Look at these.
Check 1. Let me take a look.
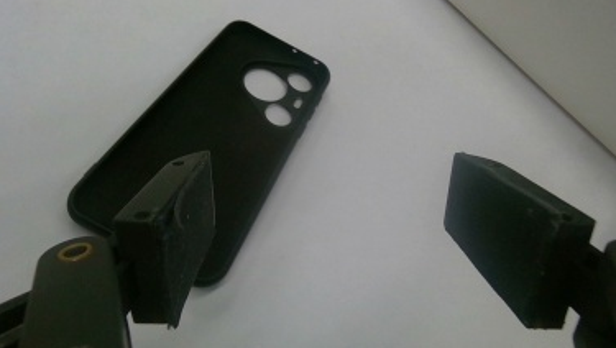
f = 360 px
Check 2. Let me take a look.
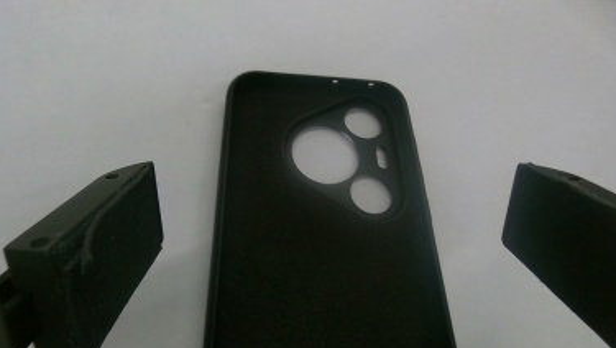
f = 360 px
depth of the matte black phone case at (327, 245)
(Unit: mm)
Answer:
About 133 mm.
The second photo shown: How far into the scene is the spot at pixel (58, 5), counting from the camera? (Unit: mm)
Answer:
170 mm.
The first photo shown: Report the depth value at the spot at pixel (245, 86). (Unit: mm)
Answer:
230 mm from the camera.
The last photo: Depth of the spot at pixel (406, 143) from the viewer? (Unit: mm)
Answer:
Depth: 162 mm.
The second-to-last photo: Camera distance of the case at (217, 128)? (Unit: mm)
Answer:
Estimated at 204 mm.
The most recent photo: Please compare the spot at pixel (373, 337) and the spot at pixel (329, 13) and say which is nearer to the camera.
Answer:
I'd say the spot at pixel (373, 337).
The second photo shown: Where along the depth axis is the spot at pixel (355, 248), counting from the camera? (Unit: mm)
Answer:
The spot at pixel (355, 248) sits about 134 mm away.
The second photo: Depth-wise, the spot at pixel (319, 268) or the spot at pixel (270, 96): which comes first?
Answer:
Going with the spot at pixel (319, 268).
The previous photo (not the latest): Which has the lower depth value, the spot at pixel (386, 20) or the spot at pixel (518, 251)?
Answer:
That's the spot at pixel (518, 251).
